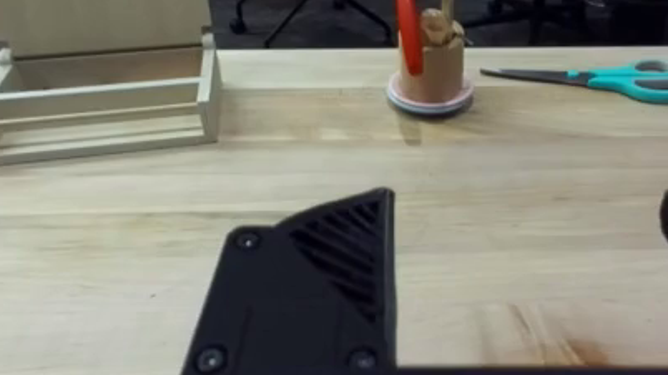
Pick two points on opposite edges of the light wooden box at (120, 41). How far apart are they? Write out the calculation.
Real span ≈ 17.9 cm
Edge pixels: (6, 46), (213, 38)
Span in pixels = √((213 - 6)² + (46 - 38)²) = 207 px
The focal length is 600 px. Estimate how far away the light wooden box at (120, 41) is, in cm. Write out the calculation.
Distance from the camera = focal length · real span / span in pixels = 600 · 17.9 / 207 = 51.9 cm
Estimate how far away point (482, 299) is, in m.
0.373
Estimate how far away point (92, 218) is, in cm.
43.4
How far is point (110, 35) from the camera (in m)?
0.551
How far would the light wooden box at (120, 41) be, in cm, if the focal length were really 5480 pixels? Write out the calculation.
Distance from the camera = focal length · real span / span in pixels = 5480 · 17.9 / 207 = 473.9 cm
